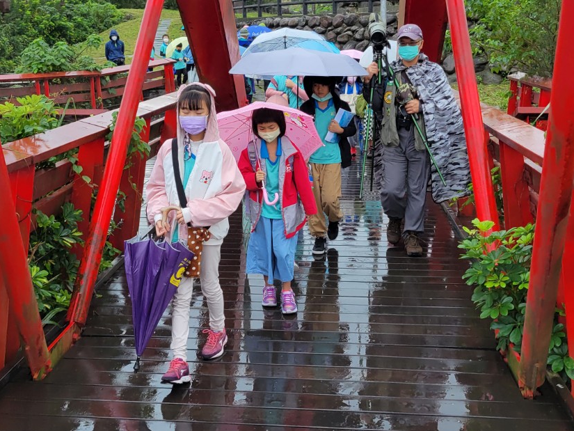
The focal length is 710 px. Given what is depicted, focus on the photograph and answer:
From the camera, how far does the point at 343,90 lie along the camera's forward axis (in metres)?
8.10

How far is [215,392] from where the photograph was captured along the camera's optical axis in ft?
10.3

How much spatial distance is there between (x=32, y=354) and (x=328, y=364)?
4.51ft

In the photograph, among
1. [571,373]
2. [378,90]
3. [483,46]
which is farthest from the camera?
[483,46]

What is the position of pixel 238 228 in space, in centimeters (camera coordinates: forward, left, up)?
(609, 42, -11)

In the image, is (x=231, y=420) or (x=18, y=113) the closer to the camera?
(x=231, y=420)

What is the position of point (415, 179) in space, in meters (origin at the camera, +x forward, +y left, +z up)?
(5.02, -0.90, 0.25)

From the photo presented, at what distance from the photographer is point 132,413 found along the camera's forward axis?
2938 millimetres

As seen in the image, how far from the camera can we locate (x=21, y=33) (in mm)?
24321

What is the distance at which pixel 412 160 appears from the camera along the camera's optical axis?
5015 millimetres

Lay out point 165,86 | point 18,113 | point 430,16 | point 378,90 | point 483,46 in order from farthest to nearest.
point 483,46 > point 165,86 > point 430,16 > point 378,90 > point 18,113

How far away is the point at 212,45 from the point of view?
6520 millimetres

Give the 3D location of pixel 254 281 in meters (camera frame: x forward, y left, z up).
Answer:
(4.69, 0.22, -0.44)

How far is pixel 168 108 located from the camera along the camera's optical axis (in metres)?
5.78

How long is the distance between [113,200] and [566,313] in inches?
90.9

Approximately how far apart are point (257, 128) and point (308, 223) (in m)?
1.43

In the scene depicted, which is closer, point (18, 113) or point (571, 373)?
point (571, 373)

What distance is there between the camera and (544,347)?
2904 millimetres

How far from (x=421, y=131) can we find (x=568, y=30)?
8.31ft

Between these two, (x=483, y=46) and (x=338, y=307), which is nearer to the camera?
(x=338, y=307)

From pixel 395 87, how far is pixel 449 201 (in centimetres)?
183

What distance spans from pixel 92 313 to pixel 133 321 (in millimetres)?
970

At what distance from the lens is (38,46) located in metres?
11.5
